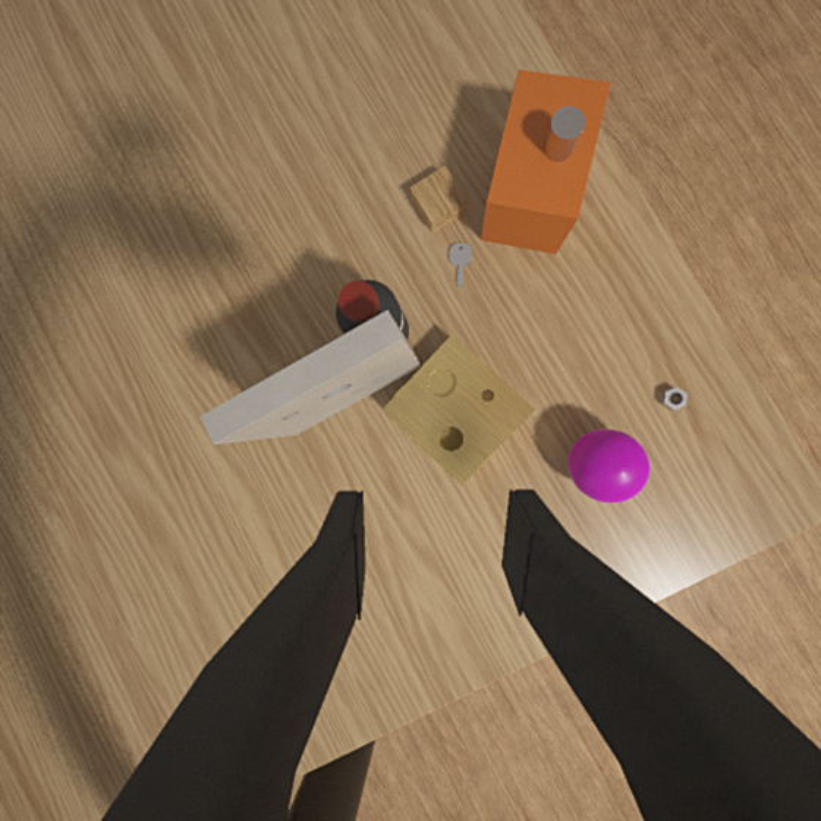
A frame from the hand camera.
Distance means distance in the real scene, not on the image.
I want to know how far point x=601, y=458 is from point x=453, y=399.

roughly 13.9 centimeters

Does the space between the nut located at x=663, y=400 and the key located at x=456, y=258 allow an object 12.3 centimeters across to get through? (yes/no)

yes

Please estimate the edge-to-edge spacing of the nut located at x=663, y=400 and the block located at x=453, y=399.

roughly 12.3 centimeters

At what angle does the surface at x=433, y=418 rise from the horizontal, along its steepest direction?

roughly 0 degrees

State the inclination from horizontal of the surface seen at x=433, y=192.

roughly 0 degrees

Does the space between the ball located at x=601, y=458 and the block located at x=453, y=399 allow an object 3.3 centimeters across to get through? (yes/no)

yes

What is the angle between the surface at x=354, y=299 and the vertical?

roughly 90 degrees

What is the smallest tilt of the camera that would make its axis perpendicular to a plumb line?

roughly 84 degrees

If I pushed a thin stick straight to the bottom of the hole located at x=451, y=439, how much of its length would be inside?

roughly 2.0 centimeters

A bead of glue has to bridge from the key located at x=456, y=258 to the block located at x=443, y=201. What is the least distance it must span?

roughly 2.4 centimeters

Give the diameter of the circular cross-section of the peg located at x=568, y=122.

roughly 2.5 centimeters

